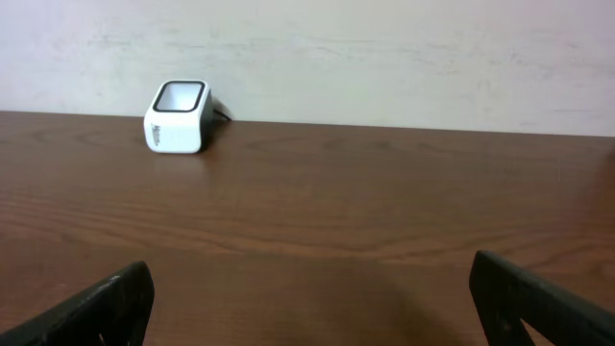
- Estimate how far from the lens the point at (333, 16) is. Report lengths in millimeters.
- 499 mm
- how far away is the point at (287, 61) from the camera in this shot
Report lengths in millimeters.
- 540 mm
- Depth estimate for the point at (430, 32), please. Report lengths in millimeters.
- 499 mm
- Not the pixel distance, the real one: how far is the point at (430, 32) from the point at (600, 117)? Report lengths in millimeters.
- 350 mm
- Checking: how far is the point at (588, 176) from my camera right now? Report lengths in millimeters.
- 450 mm
